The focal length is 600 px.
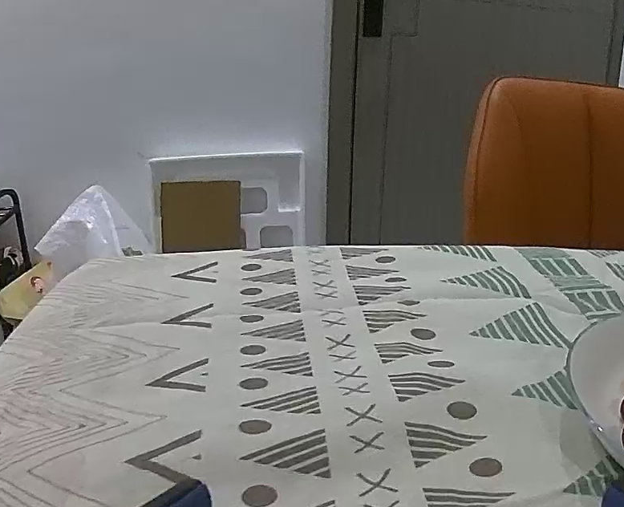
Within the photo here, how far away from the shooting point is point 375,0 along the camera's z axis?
1583 millimetres

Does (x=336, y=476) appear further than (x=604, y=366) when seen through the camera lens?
No

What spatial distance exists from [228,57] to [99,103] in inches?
16.17

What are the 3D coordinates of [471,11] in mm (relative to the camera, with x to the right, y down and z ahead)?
(430, -714, 1589)

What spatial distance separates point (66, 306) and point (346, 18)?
1352 millimetres

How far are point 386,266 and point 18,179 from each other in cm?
160.3

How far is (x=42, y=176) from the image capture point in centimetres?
175.2

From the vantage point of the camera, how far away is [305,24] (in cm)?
161.4

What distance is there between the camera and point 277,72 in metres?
1.664

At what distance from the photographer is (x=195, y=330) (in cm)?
44.6

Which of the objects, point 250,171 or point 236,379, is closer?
point 236,379

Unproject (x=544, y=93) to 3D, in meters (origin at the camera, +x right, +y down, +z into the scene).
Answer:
(0.331, -0.246, 0.813)

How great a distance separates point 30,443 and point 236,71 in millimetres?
1482

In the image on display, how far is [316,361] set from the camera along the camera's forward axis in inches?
15.89

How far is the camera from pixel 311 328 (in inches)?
17.54

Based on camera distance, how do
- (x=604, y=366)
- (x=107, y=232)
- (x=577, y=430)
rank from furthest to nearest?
(x=107, y=232)
(x=604, y=366)
(x=577, y=430)

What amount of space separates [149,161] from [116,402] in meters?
1.477

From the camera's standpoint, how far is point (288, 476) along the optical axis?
300 millimetres

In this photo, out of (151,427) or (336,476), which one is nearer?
(336,476)

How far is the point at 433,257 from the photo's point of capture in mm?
563

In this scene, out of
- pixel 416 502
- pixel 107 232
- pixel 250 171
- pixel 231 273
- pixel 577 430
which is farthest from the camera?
pixel 250 171

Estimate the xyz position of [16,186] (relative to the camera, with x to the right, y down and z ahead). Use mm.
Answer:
(-960, -243, 1758)

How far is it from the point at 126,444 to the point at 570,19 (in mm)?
1741
